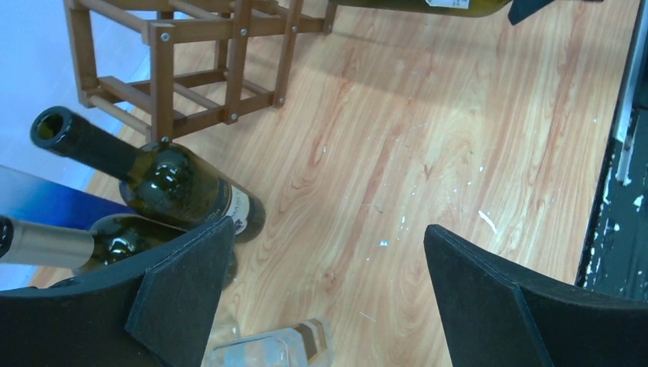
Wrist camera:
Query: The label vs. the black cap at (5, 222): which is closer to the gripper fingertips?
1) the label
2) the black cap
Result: 2
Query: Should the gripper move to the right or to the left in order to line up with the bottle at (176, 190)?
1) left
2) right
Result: 1
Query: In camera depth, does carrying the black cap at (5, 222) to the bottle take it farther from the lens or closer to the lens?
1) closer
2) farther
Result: 2
